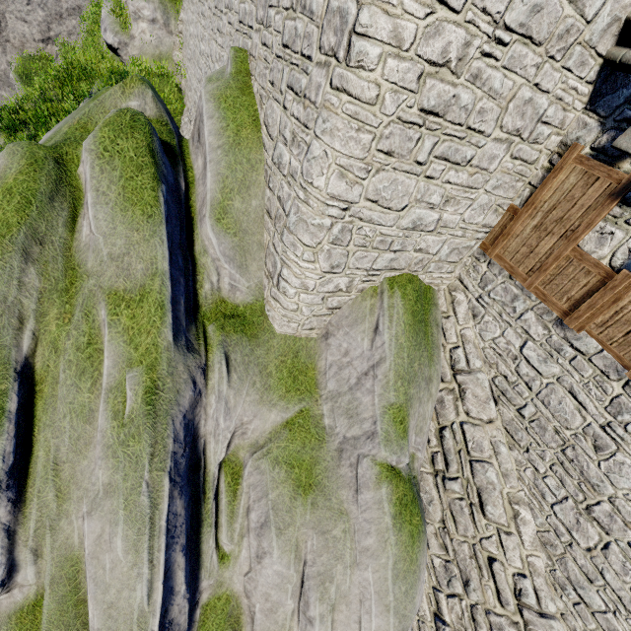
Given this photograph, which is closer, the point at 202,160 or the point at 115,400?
the point at 115,400

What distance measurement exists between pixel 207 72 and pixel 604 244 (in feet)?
42.1

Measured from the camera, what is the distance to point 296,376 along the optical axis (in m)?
6.70

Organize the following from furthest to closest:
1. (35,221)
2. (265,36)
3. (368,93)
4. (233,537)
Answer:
(233,537) → (265,36) → (35,221) → (368,93)

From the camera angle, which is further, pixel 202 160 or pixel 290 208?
pixel 202 160

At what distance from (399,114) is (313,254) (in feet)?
7.65

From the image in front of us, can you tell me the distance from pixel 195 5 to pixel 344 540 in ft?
62.0

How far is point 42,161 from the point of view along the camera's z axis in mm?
5285

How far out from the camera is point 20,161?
5.15 meters

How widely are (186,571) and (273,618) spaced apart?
8.00 feet

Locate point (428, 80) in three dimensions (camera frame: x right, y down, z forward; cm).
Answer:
(139, -289, 388)

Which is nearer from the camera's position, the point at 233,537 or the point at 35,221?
the point at 35,221

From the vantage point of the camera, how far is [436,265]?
670 cm

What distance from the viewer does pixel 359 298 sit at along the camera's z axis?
253 inches

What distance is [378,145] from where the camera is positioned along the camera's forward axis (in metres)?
4.25

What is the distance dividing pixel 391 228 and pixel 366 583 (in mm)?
6509

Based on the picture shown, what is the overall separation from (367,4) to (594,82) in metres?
3.87

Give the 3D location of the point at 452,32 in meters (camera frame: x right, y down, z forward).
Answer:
(1.55, -3.22, 3.59)

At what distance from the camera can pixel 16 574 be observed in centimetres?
457

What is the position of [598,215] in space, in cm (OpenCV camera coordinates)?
(442, -156, 492)

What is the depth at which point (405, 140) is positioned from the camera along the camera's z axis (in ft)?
14.3

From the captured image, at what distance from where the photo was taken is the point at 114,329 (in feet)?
15.9

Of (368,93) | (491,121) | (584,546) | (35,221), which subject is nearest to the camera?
(368,93)
